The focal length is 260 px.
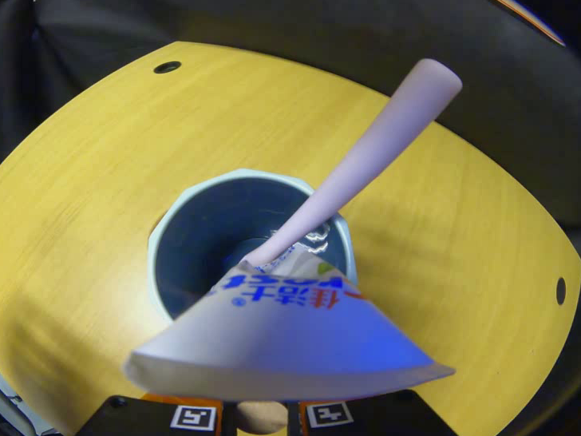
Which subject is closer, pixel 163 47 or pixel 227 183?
pixel 227 183

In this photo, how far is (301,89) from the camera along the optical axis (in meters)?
0.315

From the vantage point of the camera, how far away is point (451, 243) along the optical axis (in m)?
0.220

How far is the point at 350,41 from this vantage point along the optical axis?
0.307 metres

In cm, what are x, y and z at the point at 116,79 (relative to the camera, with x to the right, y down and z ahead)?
(-30.2, -29.4, 31.7)

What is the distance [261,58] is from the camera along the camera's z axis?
1.187 feet

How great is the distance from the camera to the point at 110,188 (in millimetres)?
219

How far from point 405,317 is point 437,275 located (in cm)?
5.6

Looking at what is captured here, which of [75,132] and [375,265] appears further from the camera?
[75,132]

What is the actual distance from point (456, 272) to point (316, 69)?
38.6 cm

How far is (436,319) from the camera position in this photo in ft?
0.602

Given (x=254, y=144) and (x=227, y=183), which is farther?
(x=254, y=144)

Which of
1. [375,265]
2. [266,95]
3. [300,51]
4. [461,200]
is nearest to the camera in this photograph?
[375,265]

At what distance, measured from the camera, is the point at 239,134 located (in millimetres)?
263

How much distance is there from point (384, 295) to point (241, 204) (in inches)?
5.88

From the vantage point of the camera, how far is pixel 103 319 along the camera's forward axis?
16.0 cm

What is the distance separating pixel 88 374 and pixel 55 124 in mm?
420

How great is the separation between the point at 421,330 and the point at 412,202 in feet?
0.455

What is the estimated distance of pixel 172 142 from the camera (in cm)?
25.2

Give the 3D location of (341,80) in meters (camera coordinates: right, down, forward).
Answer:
(0.086, -0.242, 0.342)

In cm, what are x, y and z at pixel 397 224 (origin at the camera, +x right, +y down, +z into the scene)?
(10.1, 0.6, 22.5)

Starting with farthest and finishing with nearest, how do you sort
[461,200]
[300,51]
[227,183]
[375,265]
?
[300,51] → [461,200] → [375,265] → [227,183]

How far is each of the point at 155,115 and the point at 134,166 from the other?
0.097 m
